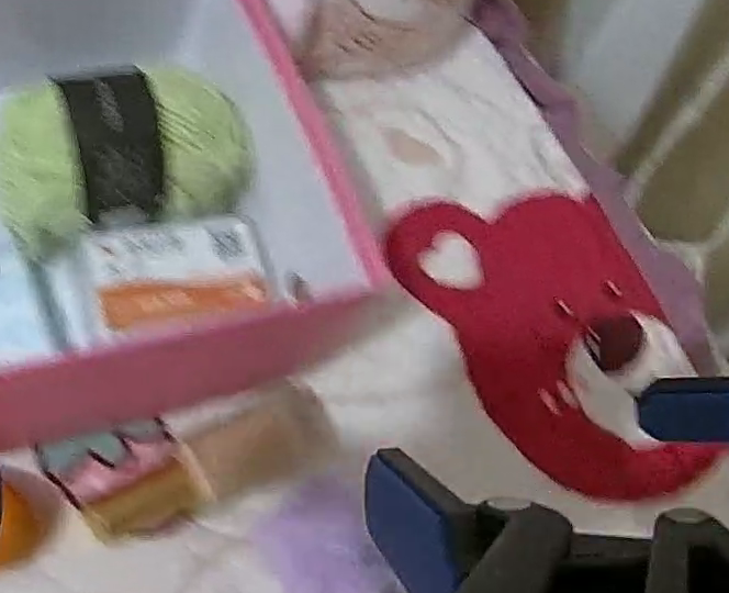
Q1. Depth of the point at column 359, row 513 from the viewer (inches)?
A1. About 13.6 in

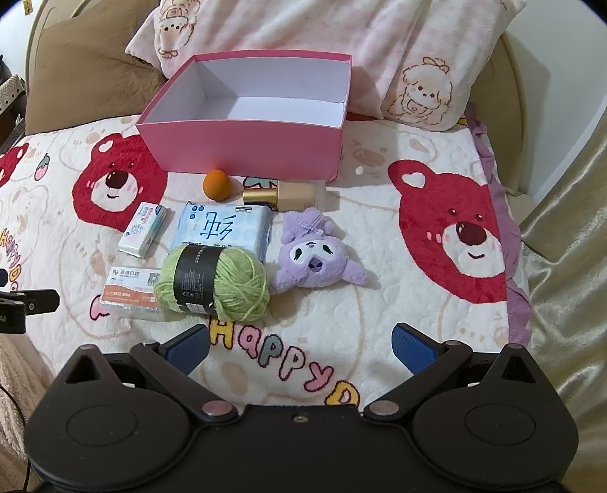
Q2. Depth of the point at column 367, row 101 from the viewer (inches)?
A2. About 16.9 in

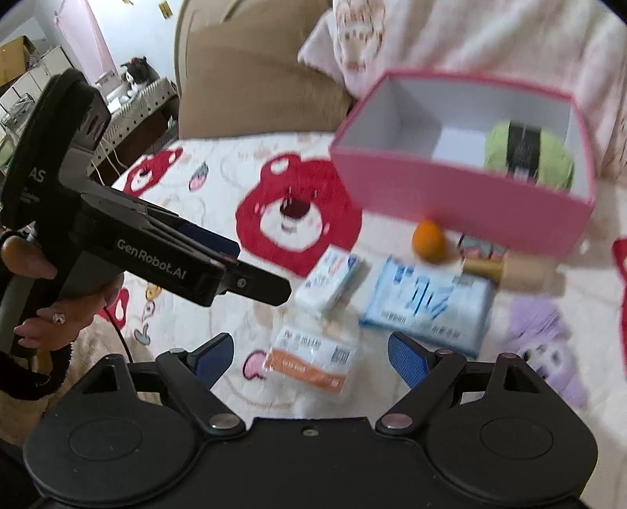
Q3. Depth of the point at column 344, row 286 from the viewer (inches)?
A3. About 13.4 in

